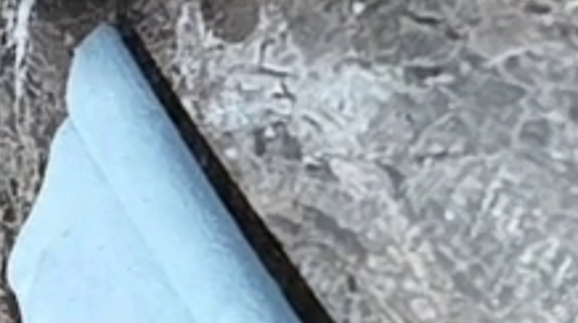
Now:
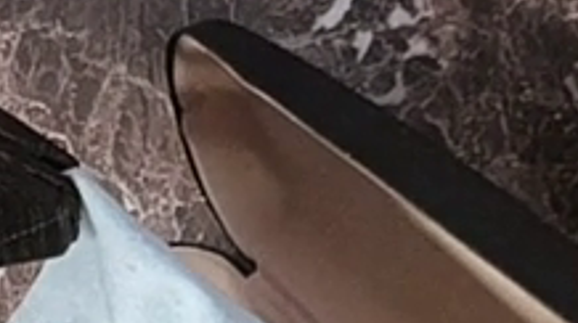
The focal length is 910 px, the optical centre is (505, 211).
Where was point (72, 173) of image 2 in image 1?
moved
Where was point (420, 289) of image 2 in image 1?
out of view
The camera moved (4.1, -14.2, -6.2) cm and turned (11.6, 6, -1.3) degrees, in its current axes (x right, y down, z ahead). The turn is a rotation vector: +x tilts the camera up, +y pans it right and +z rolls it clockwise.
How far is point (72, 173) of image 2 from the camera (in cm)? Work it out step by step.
In image 1: it moved, so can't triangulate
Estimated depth: about 14.1 cm
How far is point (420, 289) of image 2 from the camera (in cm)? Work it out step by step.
In image 1: out of view, so can't triangulate
Estimated depth: about 16.5 cm
